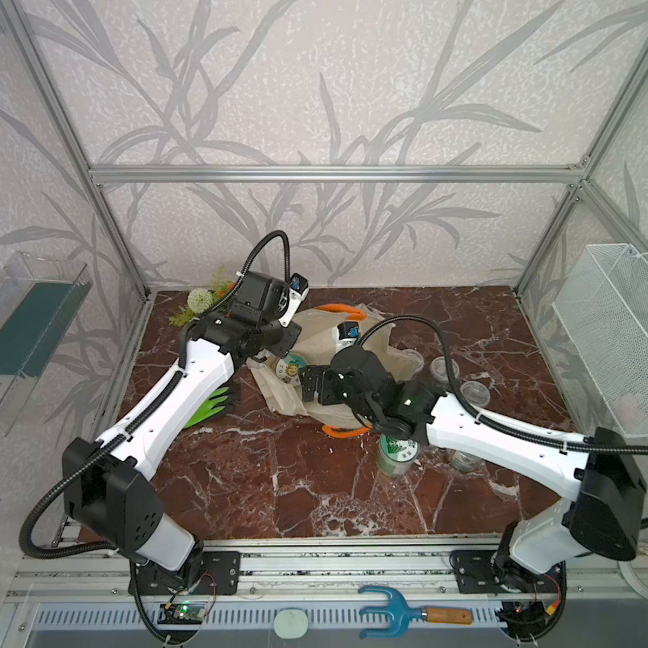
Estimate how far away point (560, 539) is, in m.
0.53
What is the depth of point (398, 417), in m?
0.55
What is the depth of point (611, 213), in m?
0.88
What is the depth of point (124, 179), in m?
0.97
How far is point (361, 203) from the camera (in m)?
1.05
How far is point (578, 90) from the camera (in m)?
0.84
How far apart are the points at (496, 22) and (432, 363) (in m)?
0.71
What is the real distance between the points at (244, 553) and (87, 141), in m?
0.96
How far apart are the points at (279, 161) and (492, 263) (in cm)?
70.8
